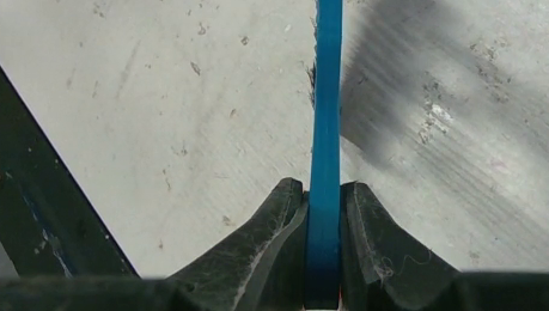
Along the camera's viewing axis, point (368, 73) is 249 millimeters out.
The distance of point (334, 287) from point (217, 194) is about 217 millimeters.
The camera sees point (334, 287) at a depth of 117 millimeters.
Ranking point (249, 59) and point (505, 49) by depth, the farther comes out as point (249, 59).
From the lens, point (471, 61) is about 215 millimeters away.
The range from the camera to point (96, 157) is 415 millimeters.
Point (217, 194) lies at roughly 329 millimeters from the camera.
